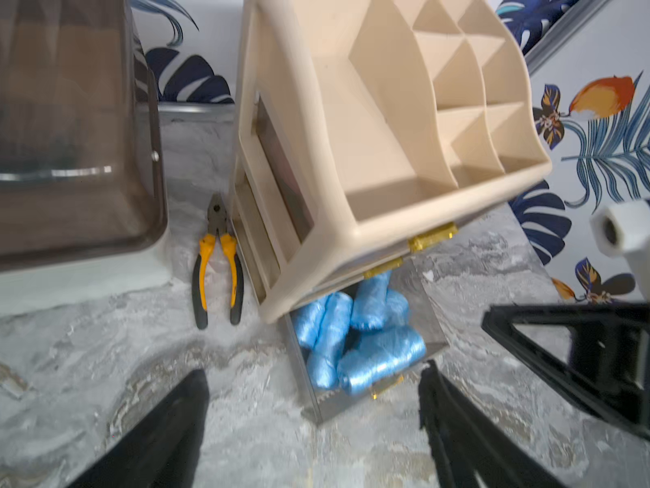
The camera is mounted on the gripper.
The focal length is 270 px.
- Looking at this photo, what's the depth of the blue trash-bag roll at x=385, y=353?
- ~29.9cm
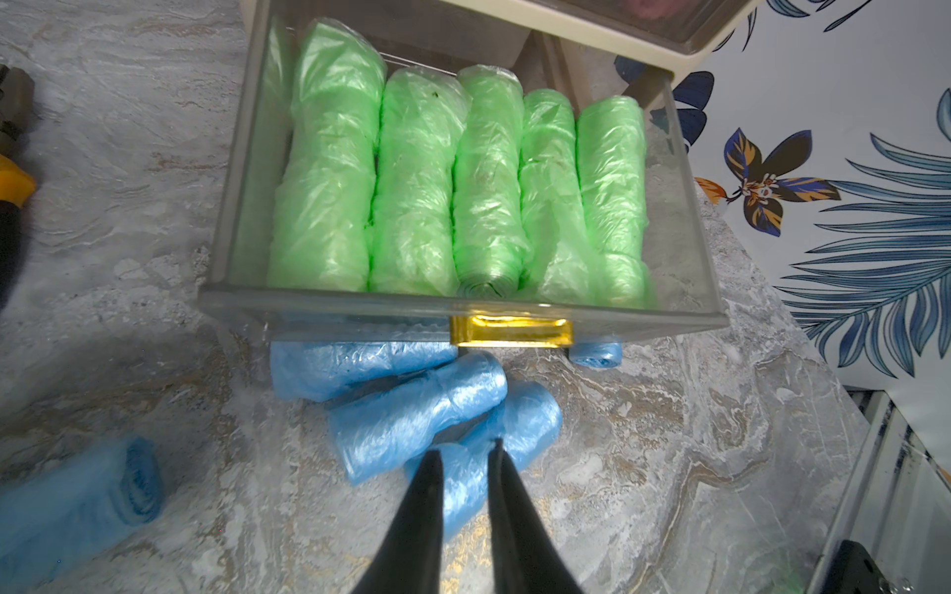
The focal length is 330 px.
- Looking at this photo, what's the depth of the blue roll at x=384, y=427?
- ~17.5cm
